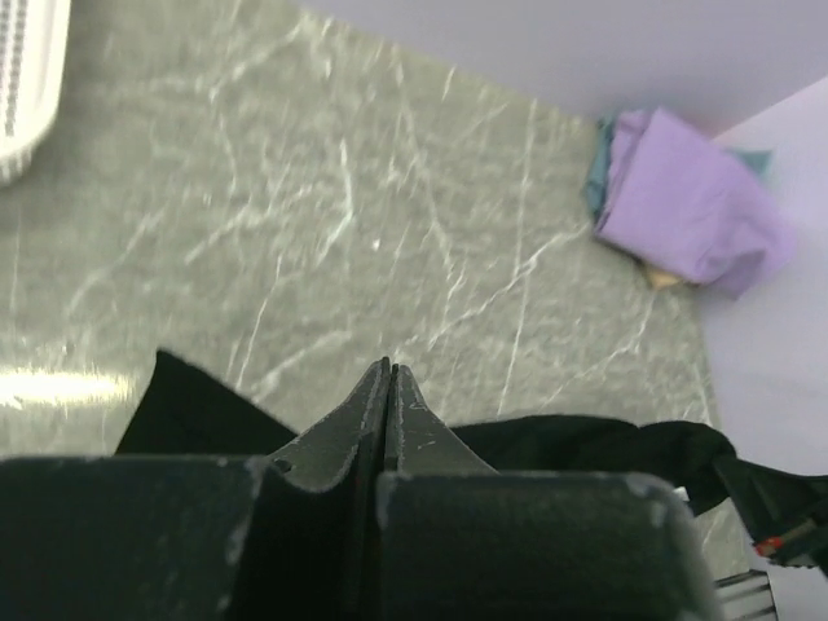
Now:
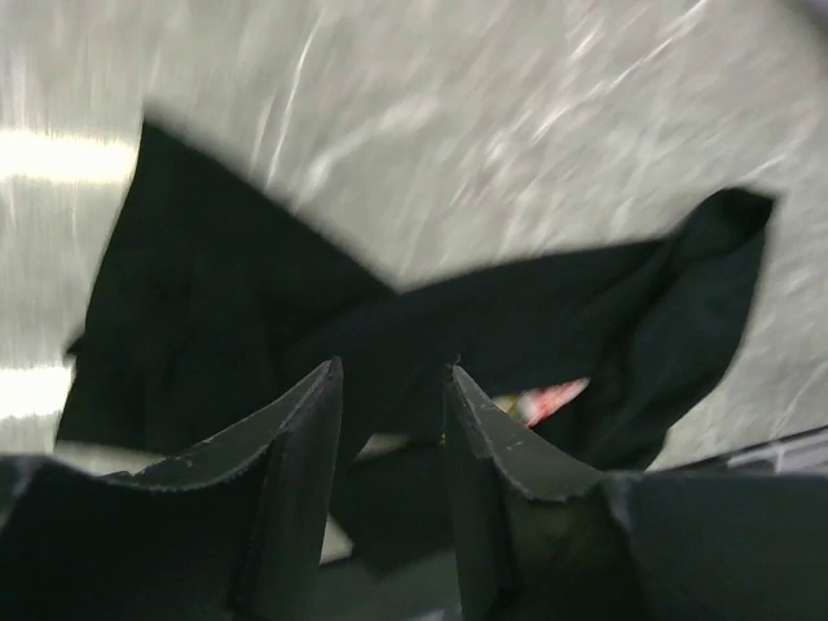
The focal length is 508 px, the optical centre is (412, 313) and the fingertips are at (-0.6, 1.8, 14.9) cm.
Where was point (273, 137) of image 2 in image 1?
[241, 359]
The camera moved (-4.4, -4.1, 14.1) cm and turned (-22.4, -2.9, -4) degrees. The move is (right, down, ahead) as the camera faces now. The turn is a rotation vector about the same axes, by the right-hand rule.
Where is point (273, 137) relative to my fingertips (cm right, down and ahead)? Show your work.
Match in image 1: (241, 359)
Lens distortion: small
With the camera's turn undone = (241, 359) rotated by (22.4, 2.9, 4) degrees = (266, 145)
Shift in y = 145 − 137 = 8 px, too small to triangulate
Depth by eye ≈ 29.9 cm
Right of the camera = (x − centre x) × depth / focal length = (273 − 412) × 29.9 / 508 = -8.2 cm
Down from the camera = (y − centre y) × depth / focal length = (137 − 313) × 29.9 / 508 = -10.4 cm
Offset = (right, down, depth) − fingertips = (-8.2, -10.4, 29.9) − (-0.6, 1.8, 14.9) = (-7.6, -12.2, 15.0) cm
Is that point where the fingertips would close? no
